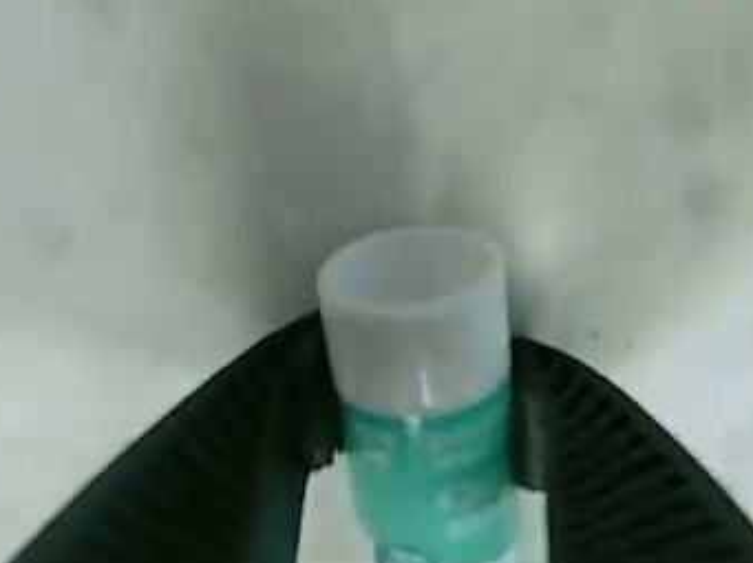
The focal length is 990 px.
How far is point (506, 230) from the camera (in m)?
0.131
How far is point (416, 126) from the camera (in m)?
0.124
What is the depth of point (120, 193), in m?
0.126
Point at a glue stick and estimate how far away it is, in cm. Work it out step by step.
Position in the image: (414, 299)
Edges: (352, 480), (508, 469)
Apparent size = sqrt((508 - 352)**2 + (480 - 469)**2) = 156 px
Real size ~ 1.9 cm
Depth = focal length * real size / apparent size = 990 * 1.9 / 156 = 12.1 cm
